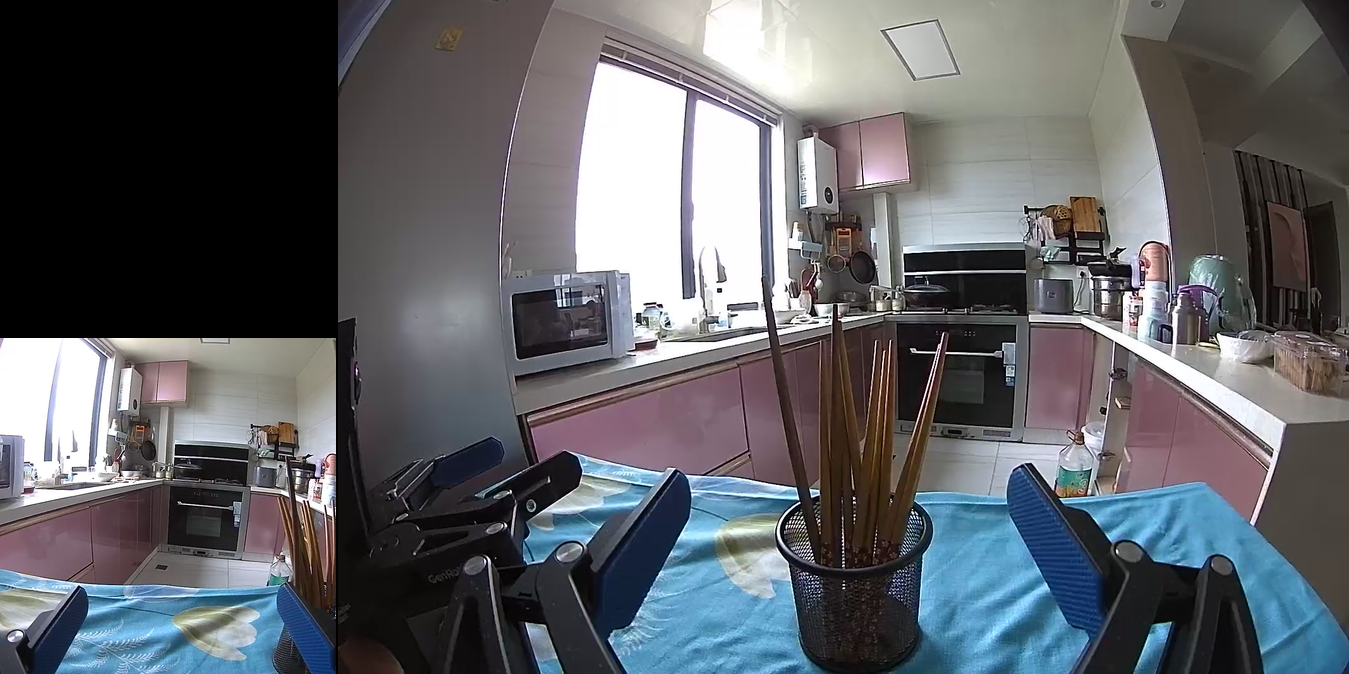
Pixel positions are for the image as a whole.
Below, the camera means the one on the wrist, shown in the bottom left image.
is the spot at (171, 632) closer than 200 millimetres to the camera No
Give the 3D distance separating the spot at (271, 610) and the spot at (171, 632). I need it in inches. Roughly 6.8 inches
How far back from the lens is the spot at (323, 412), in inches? Roughly 66.9 inches
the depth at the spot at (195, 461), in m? Roughly 2.744 metres
